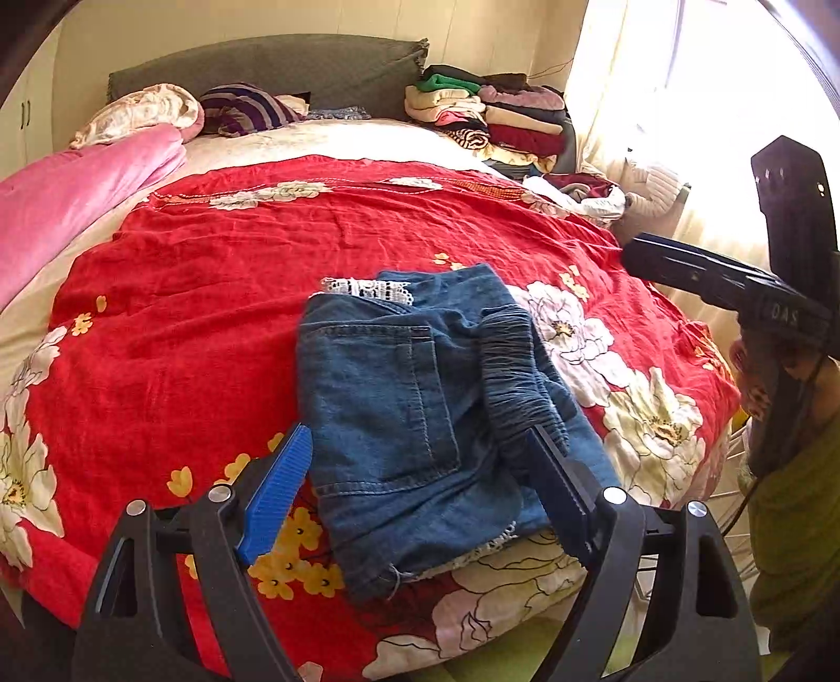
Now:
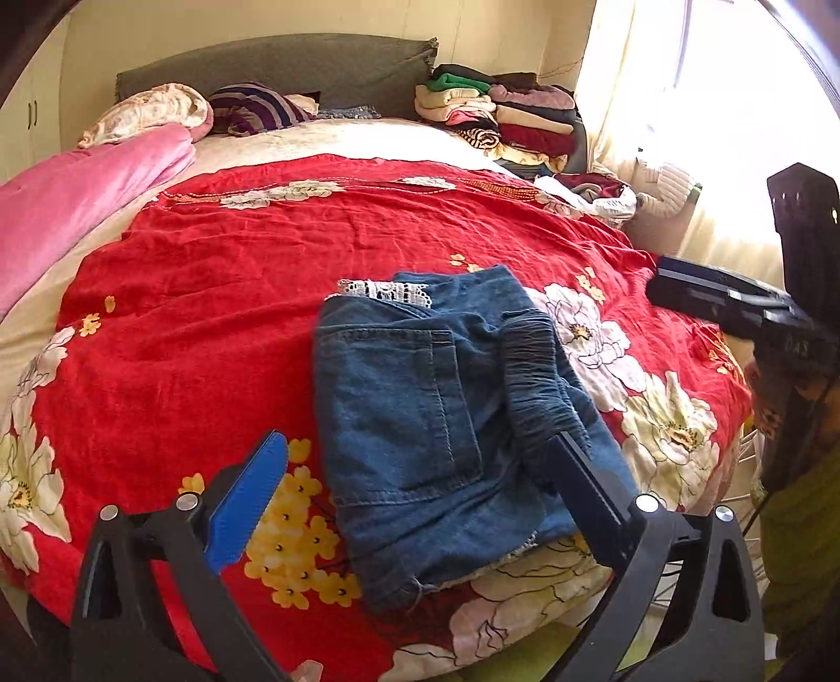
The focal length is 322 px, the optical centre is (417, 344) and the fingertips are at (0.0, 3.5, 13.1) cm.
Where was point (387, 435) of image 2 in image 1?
[367, 427]
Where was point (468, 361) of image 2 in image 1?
[446, 356]
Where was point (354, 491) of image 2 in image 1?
[335, 482]
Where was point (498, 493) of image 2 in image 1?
[475, 484]
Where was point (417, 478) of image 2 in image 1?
[396, 469]
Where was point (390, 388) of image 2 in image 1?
[371, 382]
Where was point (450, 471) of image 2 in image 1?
[428, 462]
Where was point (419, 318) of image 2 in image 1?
[399, 314]
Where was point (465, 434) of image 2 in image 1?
[443, 427]
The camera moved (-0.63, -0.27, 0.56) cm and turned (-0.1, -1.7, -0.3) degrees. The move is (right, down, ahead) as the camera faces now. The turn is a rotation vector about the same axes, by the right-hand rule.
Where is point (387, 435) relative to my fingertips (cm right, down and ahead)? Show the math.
Match in image 1: (367, 427)
Lens distortion: small
Corrected for the turn = (367, 427) rotated by (0.1, 1.7, 0.3) degrees = (376, 426)
Shift in x = 376 − 387 = -11 px
Pixels from centre = 376 − 417 = -41 px
Depth = (focal length × move right − pixels from centre × move ahead) ÷ shift = (322 × (-0.63) − (-41) × 0.56) ÷ (-11) = (-202.86 − (-22.96)) ÷ (-11) = -179.9 ÷ (-11) = 16.4 cm
Right of the camera ≈ -1.6 cm
Down from the camera ≈ 4.8 cm
Offset = (right, down, depth) − fingertips = (-1.6, 4.8, 16.4) − (0.0, 3.5, 13.1) = (-1.6, 1.3, 3.3) cm
Would the fingertips close on that exact spot? no
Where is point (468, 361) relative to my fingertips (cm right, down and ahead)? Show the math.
Match in image 1: (446, 356)
Lens distortion: small
Corrected for the turn = (446, 356) rotated by (0.1, 1.7, 0.3) degrees = (456, 356)
Shift in x = 456 − 468 = -12 px
Pixels from centre = 456 − 417 = 39 px
Depth = (focal length × move right − pixels from centre × move ahead) ÷ shift = (322 × (-0.63) − 39 × 0.56) ÷ (-12) = (-202.86 − 21.84) ÷ (-12) = -224.7 ÷ (-12) = 18.7 cm
Right of the camera = (x − centre x) × depth ÷ focal length = (468 − 417) × 18.7 ÷ 322 = 3.0 cm
Down from the camera = (y − centre y) × depth ÷ focal length = (361 − 344) × 18.7 ÷ 322 = 1.0 cm
Offset = (right, down, depth) − fingertips = (3.0, 1.0, 18.7) − (0.0, 3.5, 13.1) = (3.0, -2.5, 5.6) cm
Would the fingertips close on that exact spot? no
